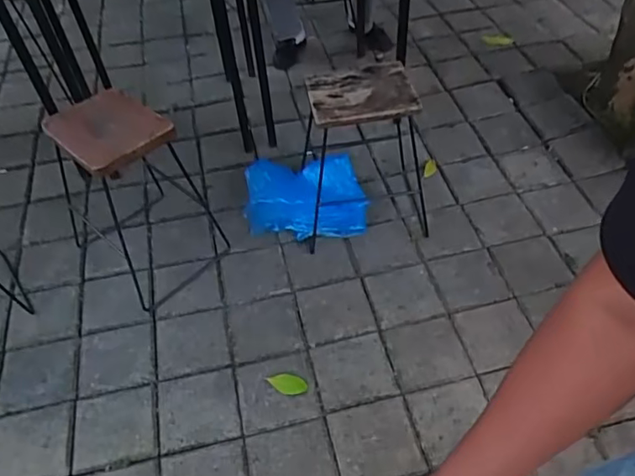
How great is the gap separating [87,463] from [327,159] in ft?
3.994

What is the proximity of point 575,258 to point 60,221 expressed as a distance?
176.2 centimetres

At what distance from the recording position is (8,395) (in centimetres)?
152.1

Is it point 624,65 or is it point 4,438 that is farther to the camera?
point 624,65

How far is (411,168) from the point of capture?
209.6cm

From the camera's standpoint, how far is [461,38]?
2658 millimetres

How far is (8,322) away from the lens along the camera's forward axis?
5.491 feet

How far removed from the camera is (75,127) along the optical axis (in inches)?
57.64

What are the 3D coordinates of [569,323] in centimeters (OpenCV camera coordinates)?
(19.7, 6.7, 41.9)

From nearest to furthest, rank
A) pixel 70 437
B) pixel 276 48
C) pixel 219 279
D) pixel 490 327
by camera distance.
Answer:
pixel 70 437
pixel 490 327
pixel 219 279
pixel 276 48

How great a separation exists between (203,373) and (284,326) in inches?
10.59

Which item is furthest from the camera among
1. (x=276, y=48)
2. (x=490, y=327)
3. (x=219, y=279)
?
(x=276, y=48)

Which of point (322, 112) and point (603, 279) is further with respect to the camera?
point (322, 112)

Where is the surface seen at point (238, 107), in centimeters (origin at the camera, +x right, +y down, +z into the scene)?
(-33.3, -55.6, 237.4)

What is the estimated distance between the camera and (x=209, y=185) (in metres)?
2.094

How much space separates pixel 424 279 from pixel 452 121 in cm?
81.4

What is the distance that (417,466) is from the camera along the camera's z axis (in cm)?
130.7

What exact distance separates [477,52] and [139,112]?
5.588 ft

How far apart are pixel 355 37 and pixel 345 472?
194.6 cm

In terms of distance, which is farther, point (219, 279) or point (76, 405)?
point (219, 279)

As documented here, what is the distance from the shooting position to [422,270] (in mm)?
1752

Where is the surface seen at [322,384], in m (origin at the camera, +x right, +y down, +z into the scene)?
(0.013, 0.404, 1.493)

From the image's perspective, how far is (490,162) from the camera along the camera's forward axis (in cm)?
207.8
